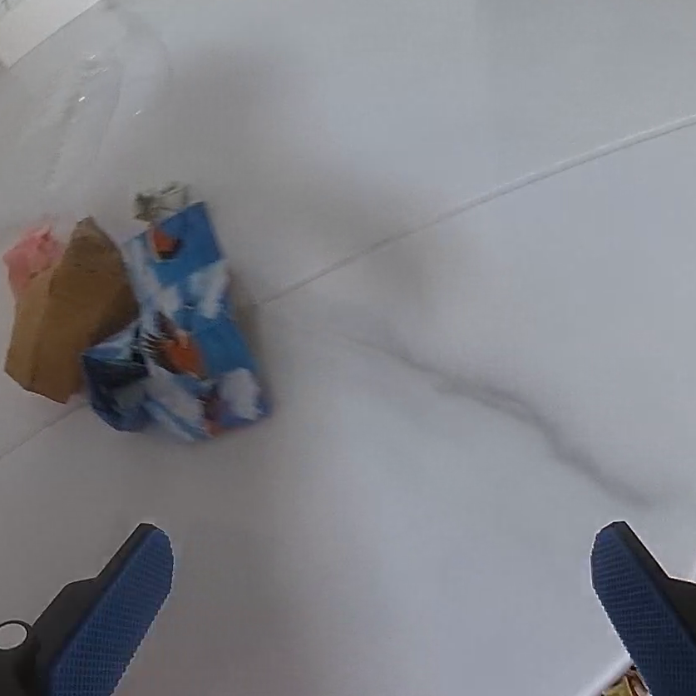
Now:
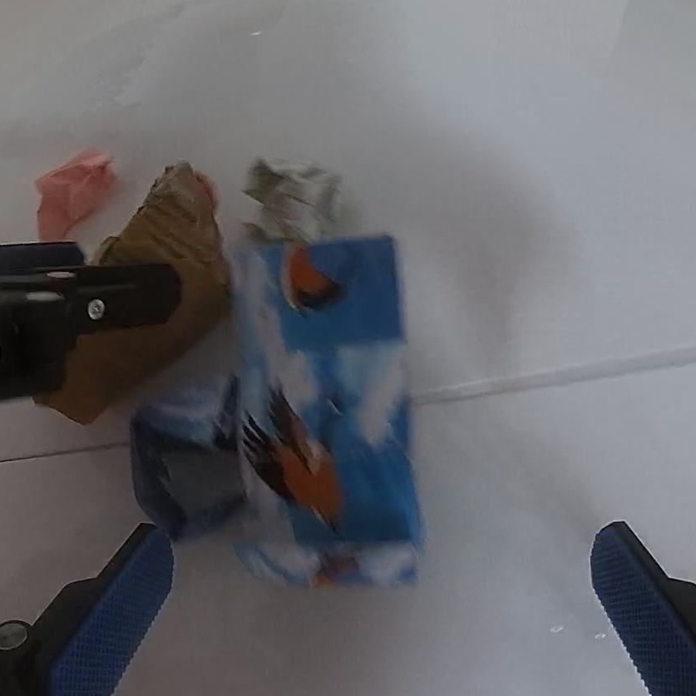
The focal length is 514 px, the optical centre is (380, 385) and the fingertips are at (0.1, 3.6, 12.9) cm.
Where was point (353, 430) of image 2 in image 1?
[201, 314]
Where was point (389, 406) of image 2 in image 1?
[218, 294]
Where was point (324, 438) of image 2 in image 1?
[187, 325]
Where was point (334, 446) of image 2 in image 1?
[192, 327]
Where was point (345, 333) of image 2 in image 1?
[190, 265]
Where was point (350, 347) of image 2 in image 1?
[195, 271]
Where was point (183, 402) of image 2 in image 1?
[110, 340]
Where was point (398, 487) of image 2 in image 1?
[231, 336]
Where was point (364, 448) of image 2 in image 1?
[207, 322]
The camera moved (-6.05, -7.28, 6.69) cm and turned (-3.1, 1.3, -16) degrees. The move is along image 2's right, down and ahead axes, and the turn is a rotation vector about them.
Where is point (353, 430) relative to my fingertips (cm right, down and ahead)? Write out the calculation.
In image 1: (201, 314)
Lens distortion: small
Without the rotation = (201, 314) rotated by (3.1, -1.3, 16) degrees = (217, 236)
Disparity in y = 236 − 430 = -194 px
Pixels from centre = 236 − 385 = -149 px
Depth = (focal length × move down − pixels from centre × move ahead) ÷ disparity = (514 × (-7.28) − (-149) × 6.69) ÷ (-194) = (-3741.92 − (-996.81)) ÷ (-194) = -2745.11 ÷ (-194) = 14.2 cm
Right of the camera = (x − centre x) × depth ÷ focal length = (353 − 380) × 14.2 ÷ 514 = -0.7 cm
Down from the camera = (y − centre y) × depth ÷ focal length = (430 − 385) × 14.2 ÷ 514 = 1.2 cm
Offset = (right, down, depth) − fingertips = (-0.7, 1.2, 14.2) − (0.1, 3.6, 12.9) = (-0.8, -2.4, 1.3) cm
Would the fingertips close on that exact spot? no
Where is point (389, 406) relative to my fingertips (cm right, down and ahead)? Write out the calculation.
In image 1: (218, 294)
Lens distortion: small
Without the rotation = (218, 294) rotated by (3.1, -1.3, 16) degrees = (239, 221)
Disparity in y = 221 − 406 = -185 px
Pixels from centre = 221 − 385 = -164 px
Depth = (focal length × move down − pixels from centre × move ahead) ÷ disparity = (514 × (-7.28) − (-164) × 6.69) ÷ (-185) = (-3741.92 − (-1097.16)) ÷ (-185) = -2644.76 ÷ (-185) = 14.3 cm
Right of the camera = (x − centre x) × depth ÷ focal length = (389 − 380) × 14.3 ÷ 514 = 0.3 cm
Down from the camera = (y − centre y) × depth ÷ focal length = (406 − 385) × 14.3 ÷ 514 = 0.6 cm
Offset = (right, down, depth) − fingertips = (0.3, 0.6, 14.3) − (0.1, 3.6, 12.9) = (0.2, -3.0, 1.4) cm
Would the fingertips close on that exact spot? no
